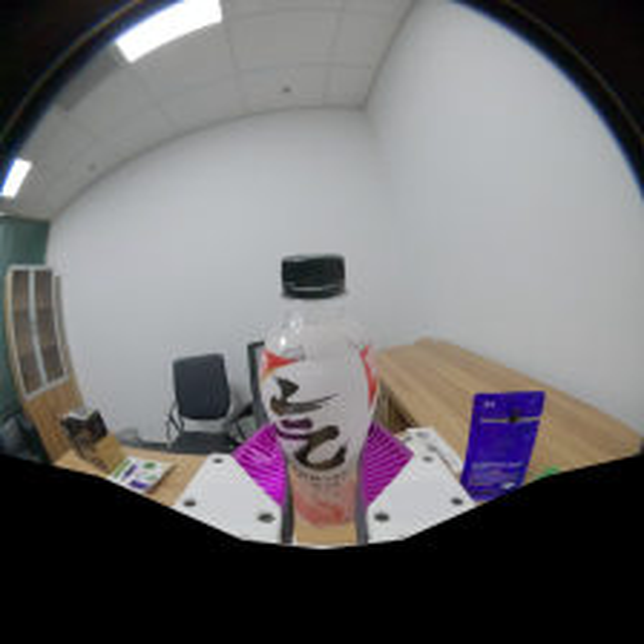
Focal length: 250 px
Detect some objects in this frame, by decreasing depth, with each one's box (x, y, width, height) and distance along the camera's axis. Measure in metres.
- black office chair: [167, 354, 86, 100]; 1.328 m
- purple pouch: [460, 391, 86, 109]; 0.266 m

